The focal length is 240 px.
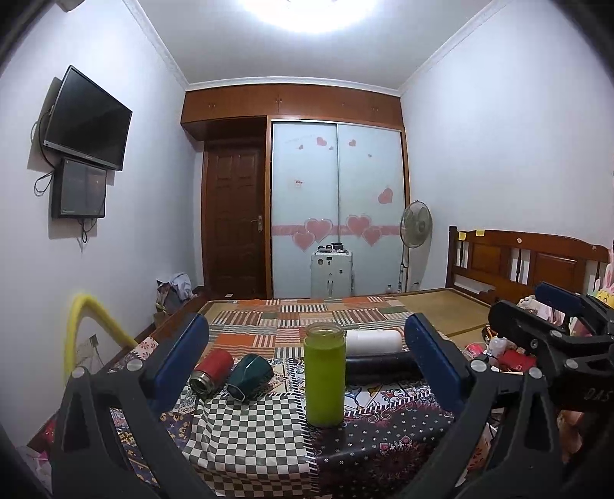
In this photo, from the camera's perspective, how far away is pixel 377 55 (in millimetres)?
1627

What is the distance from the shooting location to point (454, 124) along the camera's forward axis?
1488mm

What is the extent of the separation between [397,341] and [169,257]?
230.3cm

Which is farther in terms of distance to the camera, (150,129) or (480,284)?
(150,129)

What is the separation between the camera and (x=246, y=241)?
2951 millimetres

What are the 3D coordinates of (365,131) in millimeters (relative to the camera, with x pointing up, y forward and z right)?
(1316, 2355, 649)

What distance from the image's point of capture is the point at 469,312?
1178 mm

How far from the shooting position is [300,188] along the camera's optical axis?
2374mm

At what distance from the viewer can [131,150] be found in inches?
51.09

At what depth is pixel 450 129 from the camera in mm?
1555

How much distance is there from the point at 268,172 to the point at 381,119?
1440mm

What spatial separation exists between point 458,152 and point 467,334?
1425 mm

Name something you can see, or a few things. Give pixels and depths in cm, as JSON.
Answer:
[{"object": "patterned table cloth", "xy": [261, 442], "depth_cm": 26.9}, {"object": "white cup", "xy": [374, 342], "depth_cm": 48.1}, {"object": "patchwork cover", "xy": [307, 315], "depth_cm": 133.0}, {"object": "black flask", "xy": [380, 369], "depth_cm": 41.2}, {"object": "dark green cup", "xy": [249, 375], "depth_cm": 38.7}, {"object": "red cup", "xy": [213, 371], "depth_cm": 39.8}]

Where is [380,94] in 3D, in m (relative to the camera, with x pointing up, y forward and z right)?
(1.864, 2.305, 0.891)

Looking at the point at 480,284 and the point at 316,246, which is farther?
the point at 316,246

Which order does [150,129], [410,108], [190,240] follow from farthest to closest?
[190,240] → [410,108] → [150,129]

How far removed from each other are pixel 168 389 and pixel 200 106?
288.3 centimetres

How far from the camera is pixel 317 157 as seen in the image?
235.3cm
